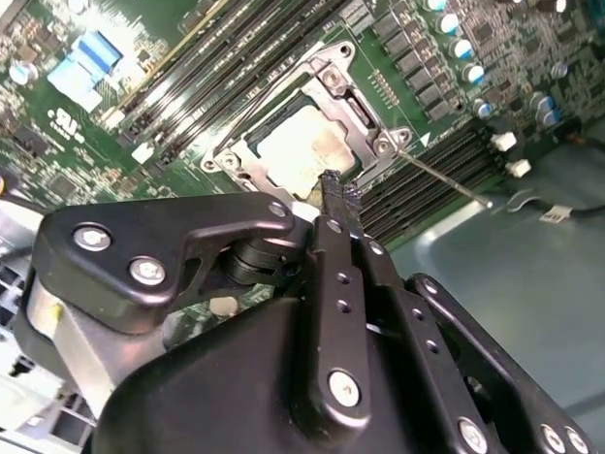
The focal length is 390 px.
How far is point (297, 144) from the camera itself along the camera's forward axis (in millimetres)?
204

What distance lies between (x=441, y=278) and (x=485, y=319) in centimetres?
3.8

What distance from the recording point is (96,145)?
0.681ft

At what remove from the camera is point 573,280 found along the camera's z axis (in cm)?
16.8

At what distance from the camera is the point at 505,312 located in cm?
17.8

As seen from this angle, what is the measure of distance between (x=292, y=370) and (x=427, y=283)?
0.210 ft

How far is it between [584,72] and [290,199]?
0.552 feet

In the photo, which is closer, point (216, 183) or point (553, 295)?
point (553, 295)

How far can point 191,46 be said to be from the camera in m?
0.181

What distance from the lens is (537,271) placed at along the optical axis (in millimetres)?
182

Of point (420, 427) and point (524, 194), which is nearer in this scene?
point (420, 427)

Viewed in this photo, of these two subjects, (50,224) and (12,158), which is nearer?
(50,224)

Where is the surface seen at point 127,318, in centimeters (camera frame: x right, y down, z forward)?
(-3.1, 1.6, 6.7)

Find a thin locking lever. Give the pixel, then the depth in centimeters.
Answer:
(444,178), 22.4 centimeters

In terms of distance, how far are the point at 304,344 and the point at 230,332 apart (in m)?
0.014

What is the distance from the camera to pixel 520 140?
0.709 ft

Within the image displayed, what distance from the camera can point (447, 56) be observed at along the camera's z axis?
0.191 m

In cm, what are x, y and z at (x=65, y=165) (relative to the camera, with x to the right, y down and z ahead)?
(-13.2, -3.4, 21.3)
